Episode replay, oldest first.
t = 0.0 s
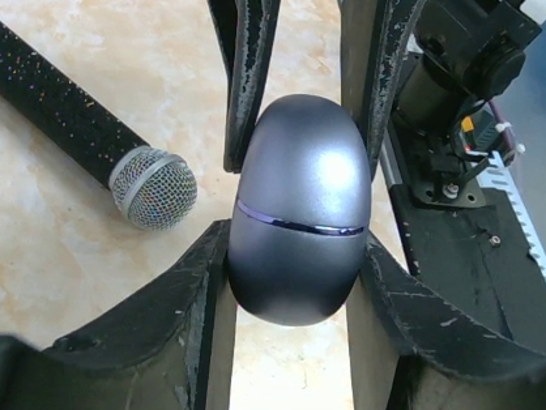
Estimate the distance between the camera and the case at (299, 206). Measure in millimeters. 108 mm.
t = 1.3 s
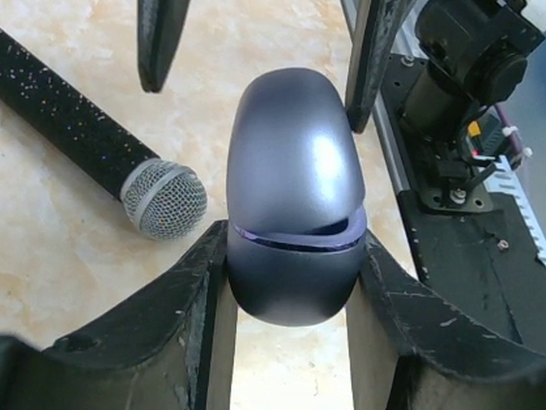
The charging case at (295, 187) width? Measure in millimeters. 28 mm.
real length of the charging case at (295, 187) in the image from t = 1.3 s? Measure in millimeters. 56 mm.
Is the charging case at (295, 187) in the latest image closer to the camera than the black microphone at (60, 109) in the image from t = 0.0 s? Yes.
